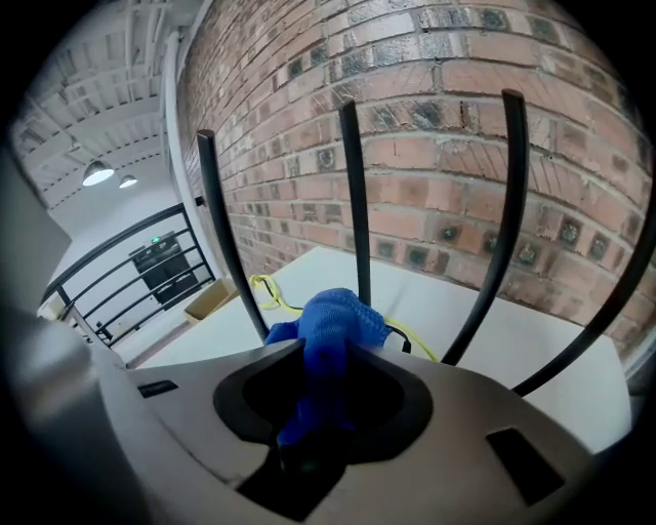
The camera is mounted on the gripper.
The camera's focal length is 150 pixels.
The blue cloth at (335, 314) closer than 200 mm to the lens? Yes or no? Yes.
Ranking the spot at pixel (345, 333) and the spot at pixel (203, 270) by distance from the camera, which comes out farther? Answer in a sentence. The spot at pixel (203, 270) is the farther one.
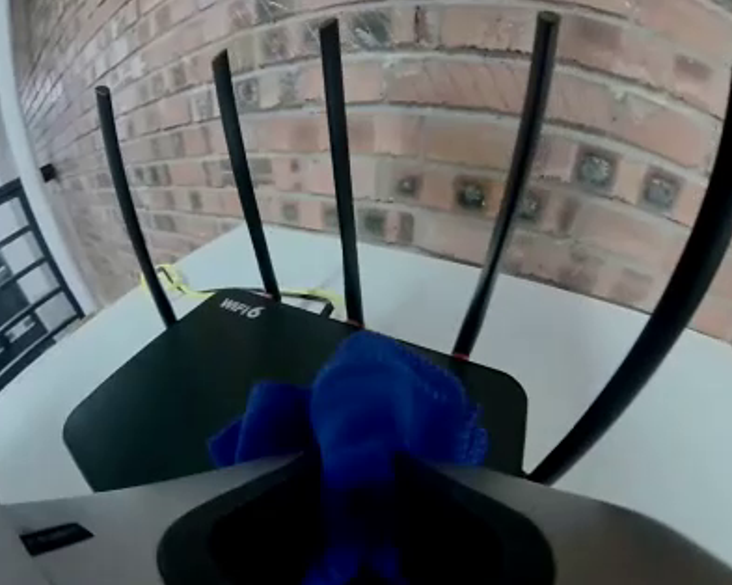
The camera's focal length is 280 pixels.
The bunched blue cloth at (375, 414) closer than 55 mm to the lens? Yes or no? No.
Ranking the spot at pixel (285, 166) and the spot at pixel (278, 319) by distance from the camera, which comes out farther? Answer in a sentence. The spot at pixel (285, 166) is the farther one.
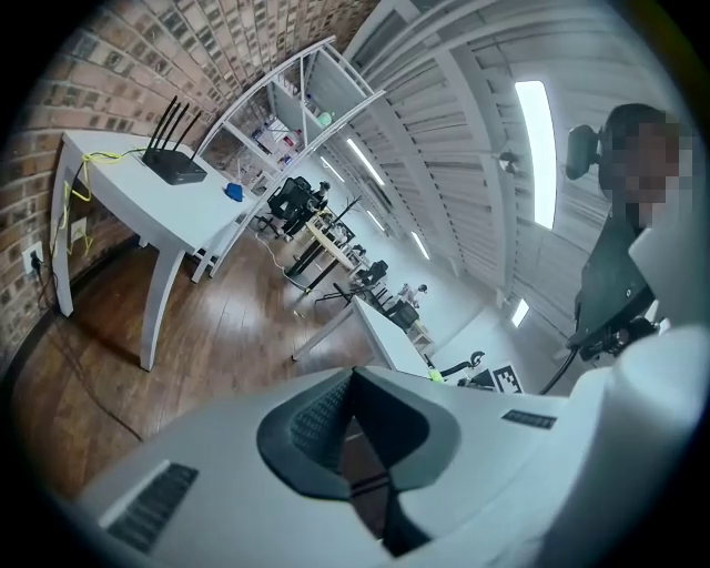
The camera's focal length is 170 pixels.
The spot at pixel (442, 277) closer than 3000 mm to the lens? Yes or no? No.
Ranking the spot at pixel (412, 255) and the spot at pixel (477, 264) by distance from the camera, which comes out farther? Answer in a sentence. The spot at pixel (412, 255) is the farther one.
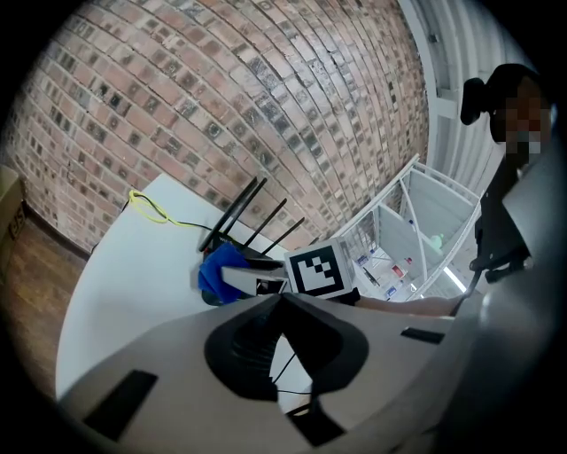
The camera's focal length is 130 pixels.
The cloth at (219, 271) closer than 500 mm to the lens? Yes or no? Yes.
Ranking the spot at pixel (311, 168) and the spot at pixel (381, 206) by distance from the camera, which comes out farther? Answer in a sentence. The spot at pixel (381, 206) is the farther one.
